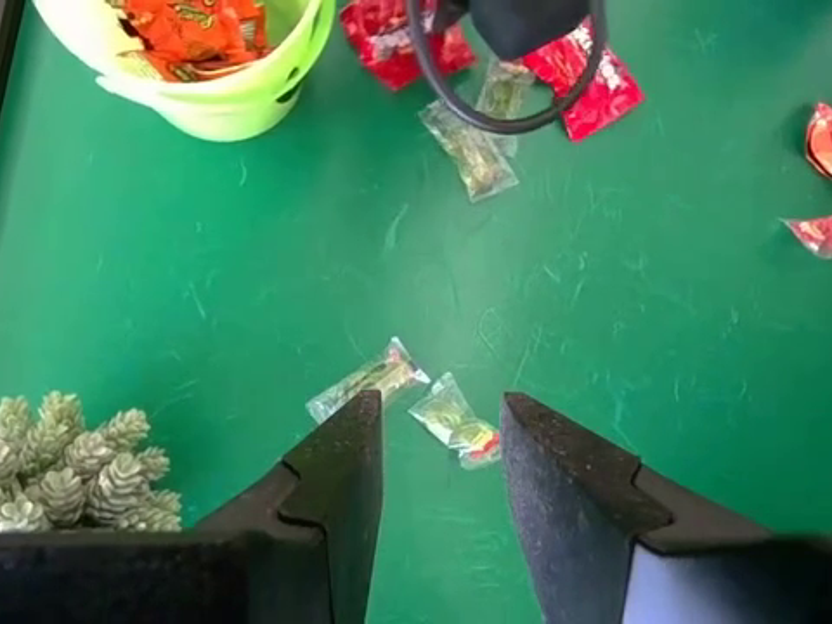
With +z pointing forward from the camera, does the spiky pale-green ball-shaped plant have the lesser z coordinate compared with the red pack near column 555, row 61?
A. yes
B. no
A.
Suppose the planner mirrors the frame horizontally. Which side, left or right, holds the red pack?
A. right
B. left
B.
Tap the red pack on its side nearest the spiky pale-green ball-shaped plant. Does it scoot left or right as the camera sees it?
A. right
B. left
A.
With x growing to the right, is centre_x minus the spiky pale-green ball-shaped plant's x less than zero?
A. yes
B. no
B.
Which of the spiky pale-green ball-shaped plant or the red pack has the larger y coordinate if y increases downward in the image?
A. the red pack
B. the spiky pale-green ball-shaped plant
B.
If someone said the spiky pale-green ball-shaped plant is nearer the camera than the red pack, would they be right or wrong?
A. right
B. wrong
A.
